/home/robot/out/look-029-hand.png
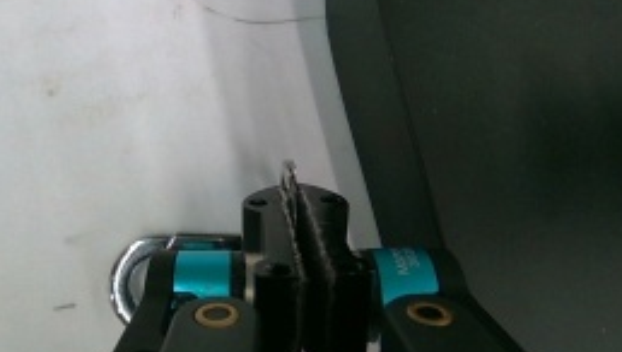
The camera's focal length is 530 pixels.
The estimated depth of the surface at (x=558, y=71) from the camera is 15.3 cm.
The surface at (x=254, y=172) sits 12.5 cm from the camera.
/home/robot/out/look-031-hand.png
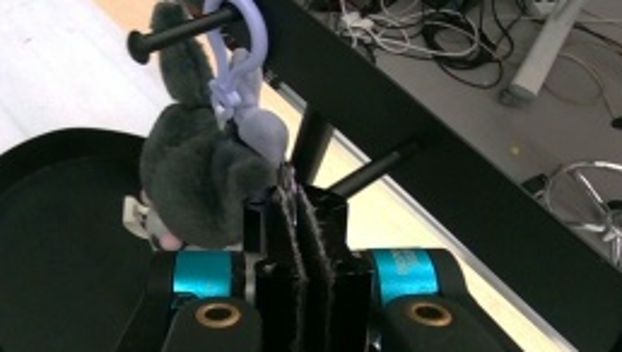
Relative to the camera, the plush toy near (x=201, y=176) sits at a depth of 19.0 cm.
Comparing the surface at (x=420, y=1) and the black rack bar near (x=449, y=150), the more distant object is the surface at (x=420, y=1).
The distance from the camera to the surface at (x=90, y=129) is 30.2 cm.
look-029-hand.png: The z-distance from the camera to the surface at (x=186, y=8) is 12.8 cm.
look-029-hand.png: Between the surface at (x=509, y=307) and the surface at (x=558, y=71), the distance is 6.5 cm.
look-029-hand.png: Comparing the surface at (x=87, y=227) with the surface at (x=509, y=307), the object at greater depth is the surface at (x=509, y=307).
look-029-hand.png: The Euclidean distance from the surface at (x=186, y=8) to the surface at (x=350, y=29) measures 4.0 cm.
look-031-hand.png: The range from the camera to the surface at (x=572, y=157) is 145.1 cm.
